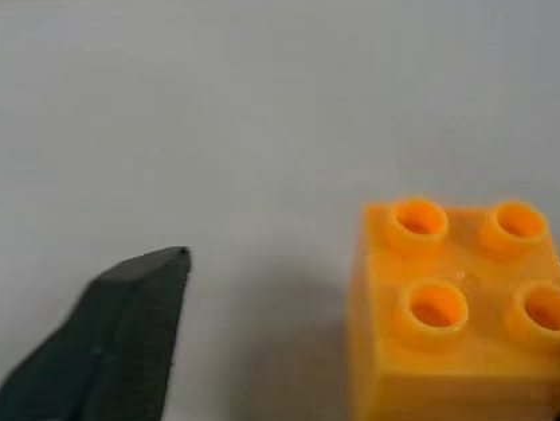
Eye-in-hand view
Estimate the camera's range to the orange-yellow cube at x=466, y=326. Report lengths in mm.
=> It's roughly 76 mm from the lens.
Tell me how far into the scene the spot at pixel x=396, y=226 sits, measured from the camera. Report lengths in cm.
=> Roughly 8.5 cm from the viewpoint.
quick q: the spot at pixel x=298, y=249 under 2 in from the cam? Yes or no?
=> No
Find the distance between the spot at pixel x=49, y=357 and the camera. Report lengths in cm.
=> About 6.4 cm from the camera.
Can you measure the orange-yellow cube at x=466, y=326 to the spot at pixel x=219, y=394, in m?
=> Looks like 0.049 m.
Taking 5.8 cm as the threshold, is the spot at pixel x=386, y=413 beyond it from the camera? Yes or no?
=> Yes
